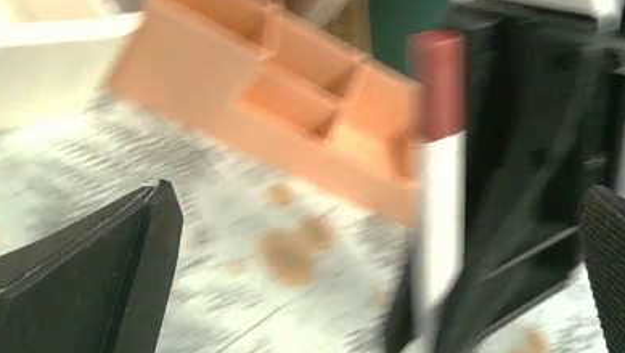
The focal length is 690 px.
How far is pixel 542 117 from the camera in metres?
0.224

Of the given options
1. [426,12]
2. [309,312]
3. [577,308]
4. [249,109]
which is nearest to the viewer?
[309,312]

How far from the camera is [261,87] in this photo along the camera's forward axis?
1.667 ft

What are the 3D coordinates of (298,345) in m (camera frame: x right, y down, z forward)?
(-0.007, 0.104, 0.446)

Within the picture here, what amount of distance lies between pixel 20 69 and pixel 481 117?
0.875 feet

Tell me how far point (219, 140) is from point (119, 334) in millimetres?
406

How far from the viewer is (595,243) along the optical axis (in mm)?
134

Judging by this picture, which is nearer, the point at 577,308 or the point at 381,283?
the point at 381,283

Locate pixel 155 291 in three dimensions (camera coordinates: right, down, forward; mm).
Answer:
(-30, 22, 140)

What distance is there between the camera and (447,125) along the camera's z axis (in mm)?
203

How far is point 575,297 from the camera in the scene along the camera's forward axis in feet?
2.174

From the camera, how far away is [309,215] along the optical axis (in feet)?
1.728

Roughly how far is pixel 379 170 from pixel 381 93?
0.064 metres

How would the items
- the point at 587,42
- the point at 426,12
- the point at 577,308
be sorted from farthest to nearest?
the point at 577,308, the point at 426,12, the point at 587,42

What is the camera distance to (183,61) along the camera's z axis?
1.553ft

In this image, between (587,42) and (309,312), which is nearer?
(587,42)

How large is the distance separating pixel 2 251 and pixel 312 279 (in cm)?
19.6

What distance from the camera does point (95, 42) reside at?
0.409 meters

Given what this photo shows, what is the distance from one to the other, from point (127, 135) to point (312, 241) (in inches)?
5.85

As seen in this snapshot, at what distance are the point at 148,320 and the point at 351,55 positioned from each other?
41.9cm

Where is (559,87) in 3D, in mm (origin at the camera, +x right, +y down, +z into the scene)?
(82, -29, 220)

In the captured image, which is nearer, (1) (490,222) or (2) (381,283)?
(1) (490,222)

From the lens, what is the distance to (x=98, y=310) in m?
0.114
